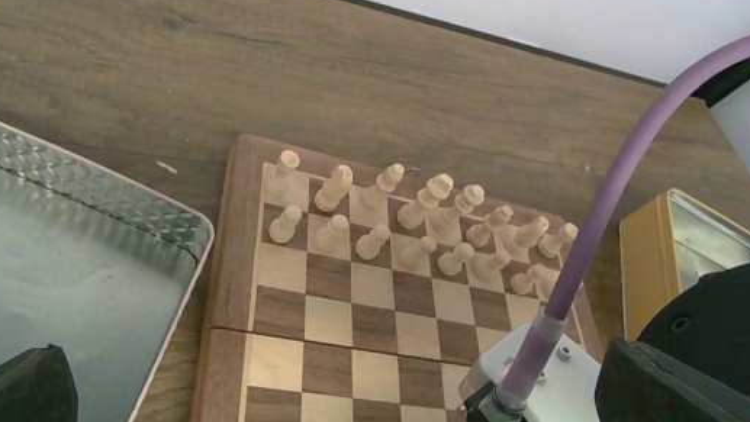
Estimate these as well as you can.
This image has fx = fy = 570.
Considering the board at <335, 356> and the shallow metal tin at <6, 245>, the one nearest the gripper tips turns out to be the board.
